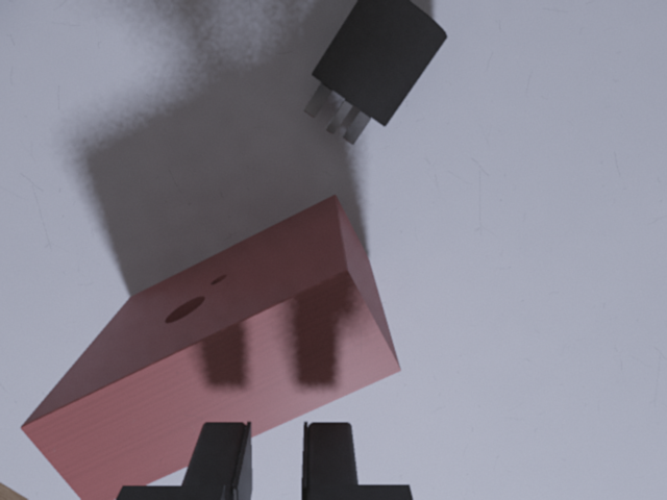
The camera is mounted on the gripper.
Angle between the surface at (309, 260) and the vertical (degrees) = 0
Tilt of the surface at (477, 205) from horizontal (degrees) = 0
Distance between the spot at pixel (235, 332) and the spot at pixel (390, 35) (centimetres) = 13.0
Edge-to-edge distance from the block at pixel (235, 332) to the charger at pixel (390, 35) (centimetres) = 2.7
